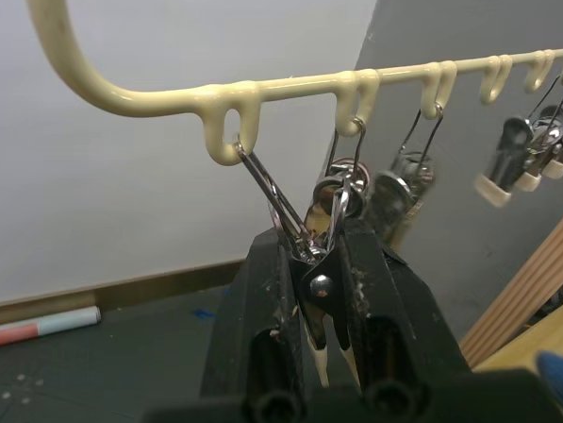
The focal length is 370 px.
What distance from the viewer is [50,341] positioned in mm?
892

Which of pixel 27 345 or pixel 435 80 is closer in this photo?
pixel 435 80

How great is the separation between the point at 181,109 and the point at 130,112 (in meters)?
0.013

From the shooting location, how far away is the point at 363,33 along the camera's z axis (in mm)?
917

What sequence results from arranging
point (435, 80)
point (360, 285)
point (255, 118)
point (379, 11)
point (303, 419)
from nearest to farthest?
point (303, 419), point (360, 285), point (255, 118), point (435, 80), point (379, 11)

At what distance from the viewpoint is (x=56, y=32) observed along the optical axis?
0.218 ft

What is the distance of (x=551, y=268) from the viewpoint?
1.455 ft

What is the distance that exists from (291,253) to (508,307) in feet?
1.683

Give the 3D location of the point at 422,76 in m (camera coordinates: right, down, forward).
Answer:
(0.052, -0.051, 0.137)

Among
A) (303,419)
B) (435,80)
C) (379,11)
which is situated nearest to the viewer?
(303,419)

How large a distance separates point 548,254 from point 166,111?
51.3 centimetres

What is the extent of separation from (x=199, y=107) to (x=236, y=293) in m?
0.045

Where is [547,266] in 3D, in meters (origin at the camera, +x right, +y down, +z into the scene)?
(0.328, 0.068, 0.449)

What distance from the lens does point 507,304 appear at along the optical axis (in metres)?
0.491

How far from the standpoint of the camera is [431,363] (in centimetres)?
5.9

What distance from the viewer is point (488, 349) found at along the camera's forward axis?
505 millimetres

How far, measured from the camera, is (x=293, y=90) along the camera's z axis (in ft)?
0.355

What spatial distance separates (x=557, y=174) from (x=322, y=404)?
0.769 ft

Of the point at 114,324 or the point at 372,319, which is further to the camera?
the point at 114,324

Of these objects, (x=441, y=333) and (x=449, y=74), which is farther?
(x=449, y=74)

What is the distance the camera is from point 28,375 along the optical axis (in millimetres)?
819

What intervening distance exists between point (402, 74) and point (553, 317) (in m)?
0.476

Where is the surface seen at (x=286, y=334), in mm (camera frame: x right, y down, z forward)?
(1, 22, 65)
